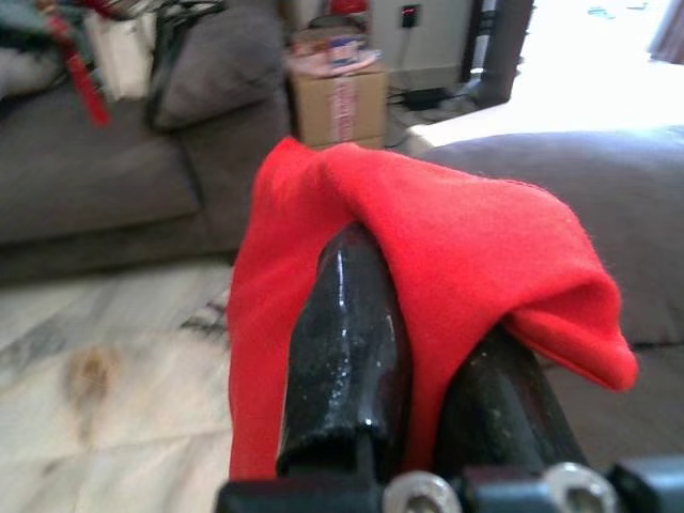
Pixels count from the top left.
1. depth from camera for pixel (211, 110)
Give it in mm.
817 mm
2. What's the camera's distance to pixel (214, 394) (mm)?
892 mm
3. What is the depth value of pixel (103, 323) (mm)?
1023 mm
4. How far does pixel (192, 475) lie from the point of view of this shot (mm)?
794 mm
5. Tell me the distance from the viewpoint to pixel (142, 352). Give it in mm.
964 mm
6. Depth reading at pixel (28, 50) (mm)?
888 mm
